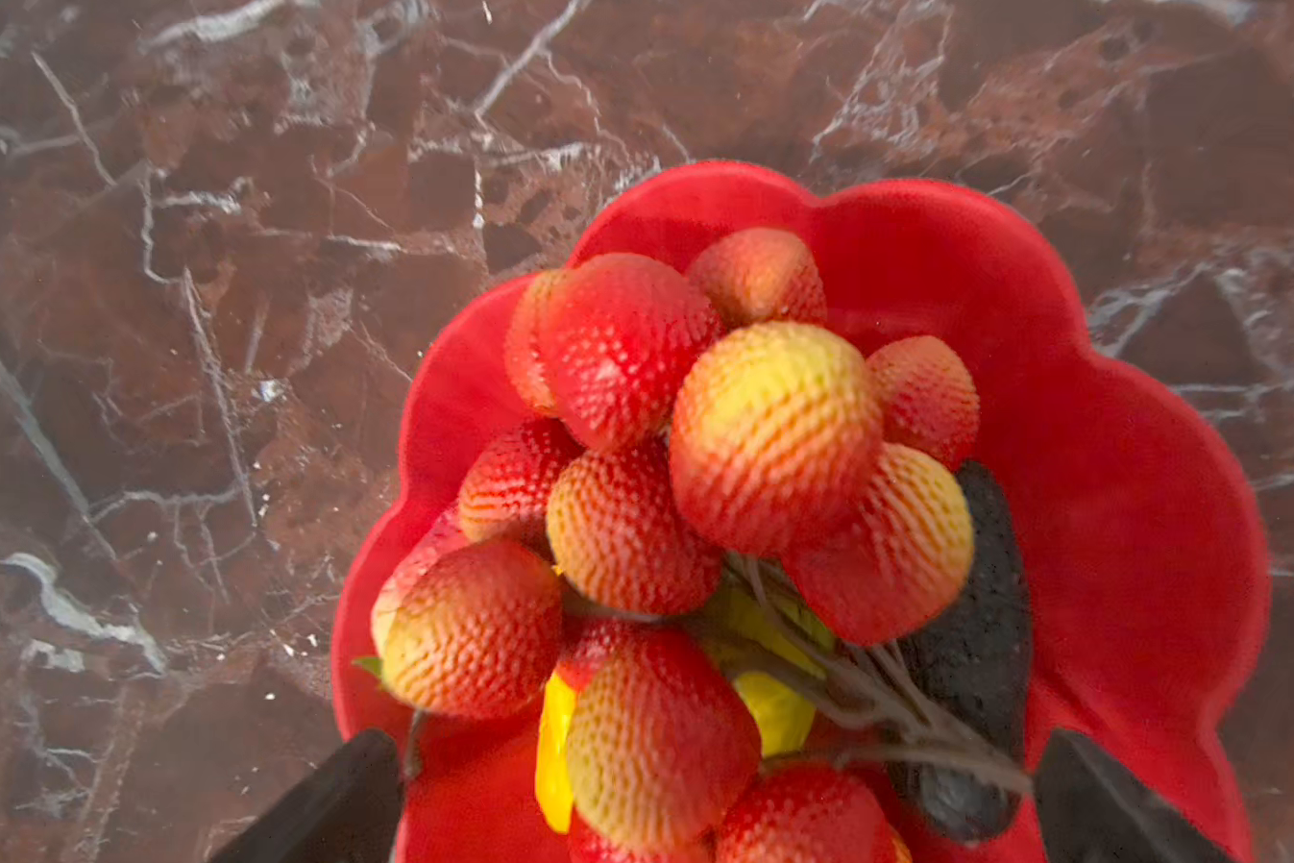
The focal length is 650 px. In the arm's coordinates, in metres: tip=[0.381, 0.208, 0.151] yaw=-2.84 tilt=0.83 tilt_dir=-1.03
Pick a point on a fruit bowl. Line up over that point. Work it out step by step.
Fruit bowl: pixel (1141, 542)
Going straight down, the gripper lands at: (761, 715)
Error right in the picture ≈ 0.096 m
Error up in the picture ≈ 0.035 m
Picture right, in the arm's axes = (cos(yaw), sin(yaw)) = (cos(-2.84), sin(-2.84)) = (-0.955, -0.297)
Picture up, in the arm's axes = (-sin(yaw), cos(yaw)) = (0.297, -0.955)
Move = error right × picture right + error up × picture up = 0.096 × (-0.955, -0.297) + 0.035 × (0.297, -0.955) = (-0.081, -0.062) m
Goal = tip + move = (0.381, 0.208) + (-0.081, -0.062) = (0.300, 0.146) m
Length of the move = √((-0.081)² + (-0.062)²) = 0.102 m
Already lined up (within 0.02 m)? 0.102 ≥ 0.02, so no
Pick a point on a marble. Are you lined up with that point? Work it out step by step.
Marble: pixel (1282, 45)
Going straight down, the gripper lands at: (761, 715)
Error right in the picture ≈ 0.185 m
Error up in the picture ≈ 0.201 m
Picture right, in the arm's axes = (cos(yaw), sin(yaw)) = (cos(-2.84), sin(-2.84)) = (-0.955, -0.297)
Picture up, in the arm's axes = (-sin(yaw), cos(yaw)) = (0.297, -0.955)
Move = error right × picture right + error up × picture up = 0.185 × (-0.955, -0.297) + 0.201 × (0.297, -0.955) = (-0.117, -0.247) m
Goal = tip + move = (0.381, 0.208) + (-0.117, -0.247) = (0.264, -0.039) m
Length of the move = √((-0.117)² + (-0.247)²) = 0.273 m
Lined up (within 0.02 m)? 0.273 ≥ 0.02, so no
